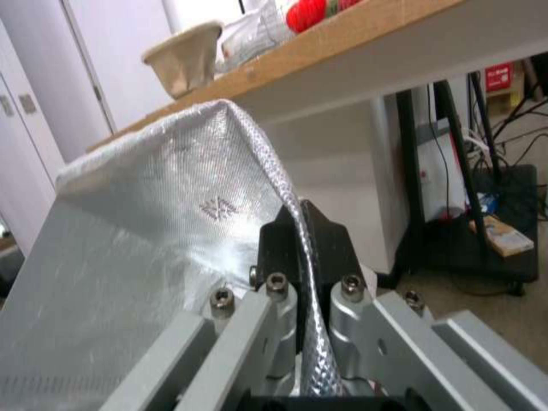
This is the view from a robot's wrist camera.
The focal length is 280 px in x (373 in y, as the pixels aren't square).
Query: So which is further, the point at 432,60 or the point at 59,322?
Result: the point at 432,60
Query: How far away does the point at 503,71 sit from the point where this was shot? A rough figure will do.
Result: 1886 mm
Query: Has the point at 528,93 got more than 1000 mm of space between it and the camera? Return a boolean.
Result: true
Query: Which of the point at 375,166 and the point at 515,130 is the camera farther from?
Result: the point at 515,130
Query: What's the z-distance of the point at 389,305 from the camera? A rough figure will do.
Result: 81 mm
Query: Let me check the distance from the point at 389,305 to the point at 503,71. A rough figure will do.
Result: 2469 mm
